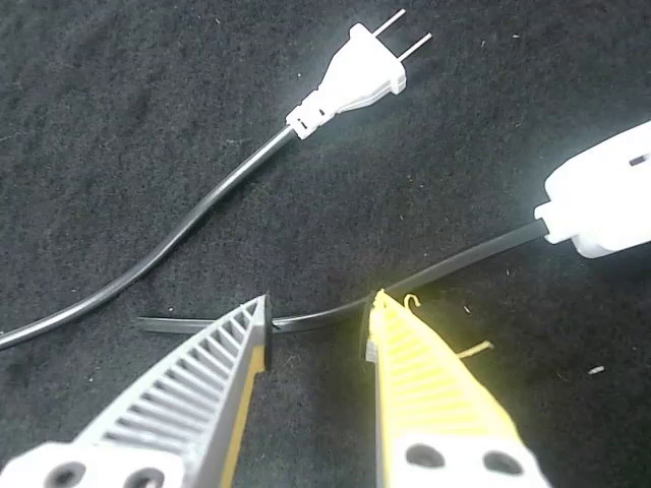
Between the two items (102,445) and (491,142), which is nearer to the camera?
(102,445)

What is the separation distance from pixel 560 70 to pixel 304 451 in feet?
0.47

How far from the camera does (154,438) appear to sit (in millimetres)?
78

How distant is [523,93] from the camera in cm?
15.0

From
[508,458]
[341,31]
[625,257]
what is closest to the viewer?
[508,458]

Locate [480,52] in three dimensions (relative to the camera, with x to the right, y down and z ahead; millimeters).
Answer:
(55, -61, 154)

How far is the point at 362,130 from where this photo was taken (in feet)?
0.51

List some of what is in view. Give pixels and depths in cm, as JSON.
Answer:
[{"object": "loose two-prong plug", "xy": [357, 69], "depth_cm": 14.8}]

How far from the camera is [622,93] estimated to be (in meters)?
0.14

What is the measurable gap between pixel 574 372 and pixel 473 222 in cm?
5.1

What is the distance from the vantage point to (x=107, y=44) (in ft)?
0.58

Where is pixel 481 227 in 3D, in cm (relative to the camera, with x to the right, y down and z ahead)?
(5.2, -0.3, 14.4)

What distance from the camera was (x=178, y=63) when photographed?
0.557ft

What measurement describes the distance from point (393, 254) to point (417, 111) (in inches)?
1.92

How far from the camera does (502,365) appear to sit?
0.446 feet

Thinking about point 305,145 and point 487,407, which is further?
point 305,145

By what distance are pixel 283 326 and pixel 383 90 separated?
3.27 inches

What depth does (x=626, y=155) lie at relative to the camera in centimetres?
12.5
